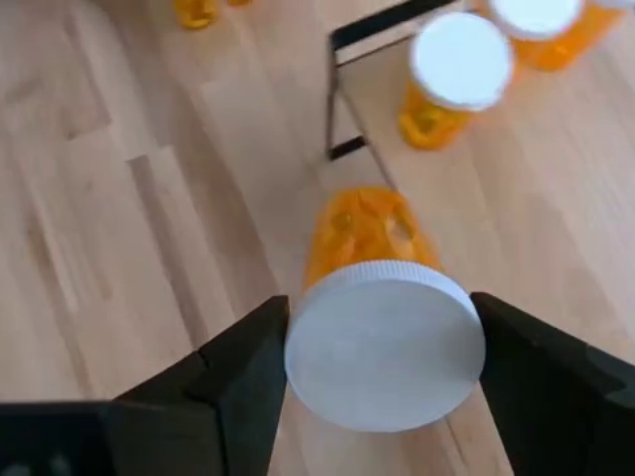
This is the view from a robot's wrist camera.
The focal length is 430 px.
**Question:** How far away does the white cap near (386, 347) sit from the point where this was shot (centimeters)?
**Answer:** 9.5 cm

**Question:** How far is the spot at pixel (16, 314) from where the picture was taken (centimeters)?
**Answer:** 38.1 cm

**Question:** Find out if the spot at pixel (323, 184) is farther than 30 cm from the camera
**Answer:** yes

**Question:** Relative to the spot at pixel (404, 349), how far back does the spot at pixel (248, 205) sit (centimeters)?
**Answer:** 29.8 cm

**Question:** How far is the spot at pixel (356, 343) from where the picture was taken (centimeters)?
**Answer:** 9.4 cm

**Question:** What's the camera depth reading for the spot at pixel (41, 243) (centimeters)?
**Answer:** 39.1 cm

